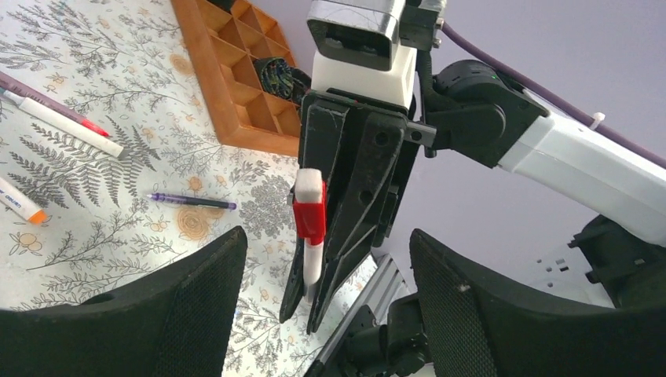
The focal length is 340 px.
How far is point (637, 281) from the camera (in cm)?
30.6
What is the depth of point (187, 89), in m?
0.50
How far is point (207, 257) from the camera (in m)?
0.11
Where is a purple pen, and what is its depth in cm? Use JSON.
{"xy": [179, 199], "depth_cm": 39.0}
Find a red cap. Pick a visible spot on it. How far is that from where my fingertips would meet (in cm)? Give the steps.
Where the fingertips would meet: at (329, 234), depth ≈ 14.9 cm
Red cap: at (309, 211), depth ≈ 13.2 cm
Ahead = object depth - fingertip depth = 13.2 - 14.9 = -1.7 cm
Right of the fingertips ≈ -0.8 cm
Down from the fingertips ≈ -1.1 cm
Straight-line distance = √(ahead² + right² + down²) = √((-1.7)² + (-0.8)² + (-1.1)²) = 2.2 cm
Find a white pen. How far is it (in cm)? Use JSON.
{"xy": [26, 104], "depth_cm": 30.2}
